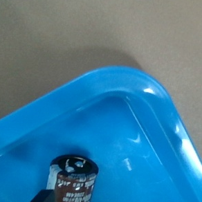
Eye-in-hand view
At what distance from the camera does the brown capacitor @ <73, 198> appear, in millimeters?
Maybe 165mm.
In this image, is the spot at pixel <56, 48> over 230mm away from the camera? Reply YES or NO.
NO.
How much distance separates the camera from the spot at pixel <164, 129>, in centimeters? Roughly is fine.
The depth is 15cm.
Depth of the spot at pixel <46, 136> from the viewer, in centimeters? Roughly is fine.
Around 18cm.
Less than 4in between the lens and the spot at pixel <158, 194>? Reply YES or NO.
NO.
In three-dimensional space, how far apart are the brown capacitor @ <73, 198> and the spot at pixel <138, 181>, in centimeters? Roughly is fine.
~5cm
